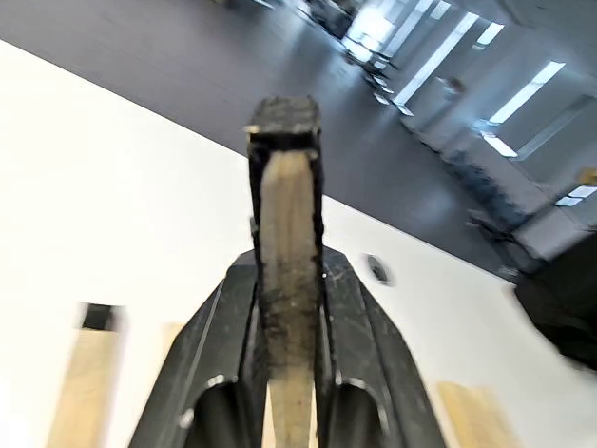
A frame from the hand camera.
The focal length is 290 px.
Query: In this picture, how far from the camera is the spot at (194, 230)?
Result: Approximately 287 mm
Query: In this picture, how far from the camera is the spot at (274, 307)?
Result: Approximately 64 mm
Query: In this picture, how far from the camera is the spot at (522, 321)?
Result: Approximately 654 mm
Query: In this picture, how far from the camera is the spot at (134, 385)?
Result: Approximately 177 mm
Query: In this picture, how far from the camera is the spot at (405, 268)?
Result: Approximately 491 mm
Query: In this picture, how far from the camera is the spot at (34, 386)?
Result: Approximately 150 mm
